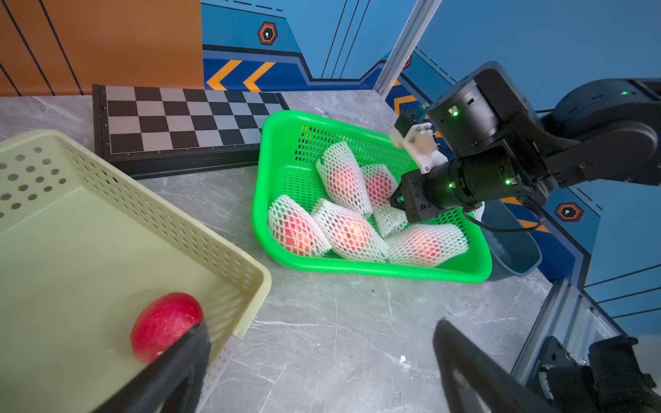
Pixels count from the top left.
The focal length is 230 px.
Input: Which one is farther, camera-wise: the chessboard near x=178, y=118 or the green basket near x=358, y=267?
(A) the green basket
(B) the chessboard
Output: (B) the chessboard
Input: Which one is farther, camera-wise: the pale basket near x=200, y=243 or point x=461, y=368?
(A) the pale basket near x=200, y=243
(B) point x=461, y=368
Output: (A) the pale basket near x=200, y=243
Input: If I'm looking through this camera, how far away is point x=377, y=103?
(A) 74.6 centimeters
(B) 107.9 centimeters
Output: (A) 74.6 centimeters
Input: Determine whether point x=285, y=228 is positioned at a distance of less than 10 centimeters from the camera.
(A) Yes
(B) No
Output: (B) No
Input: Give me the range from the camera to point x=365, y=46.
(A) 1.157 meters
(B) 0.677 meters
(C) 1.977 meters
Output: (B) 0.677 meters
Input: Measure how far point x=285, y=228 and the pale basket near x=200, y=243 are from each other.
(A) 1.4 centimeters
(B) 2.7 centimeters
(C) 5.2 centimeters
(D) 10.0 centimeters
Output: (D) 10.0 centimeters
